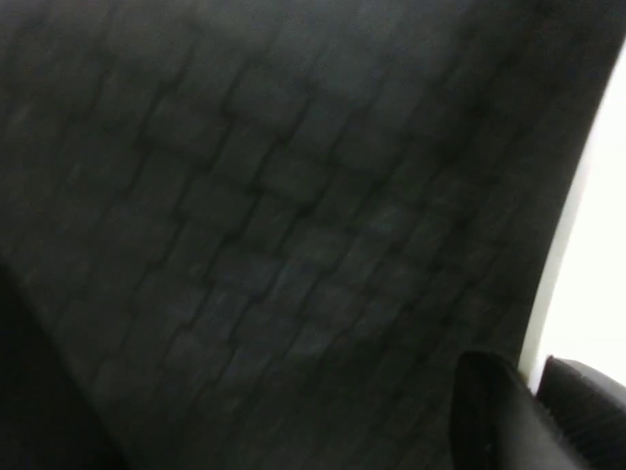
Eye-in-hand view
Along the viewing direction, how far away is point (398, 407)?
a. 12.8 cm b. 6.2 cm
a
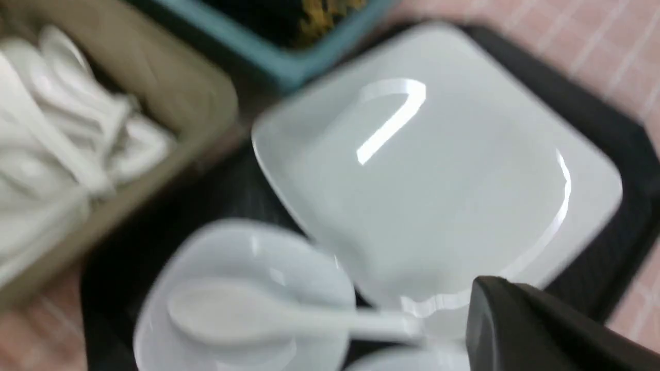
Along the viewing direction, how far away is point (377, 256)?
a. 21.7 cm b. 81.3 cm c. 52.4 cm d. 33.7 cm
d
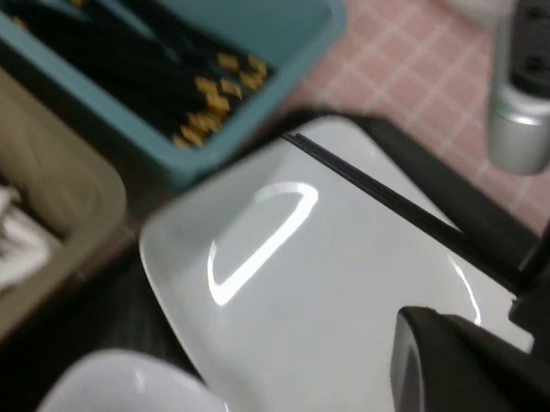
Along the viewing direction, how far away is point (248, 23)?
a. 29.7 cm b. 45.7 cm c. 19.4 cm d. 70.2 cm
b
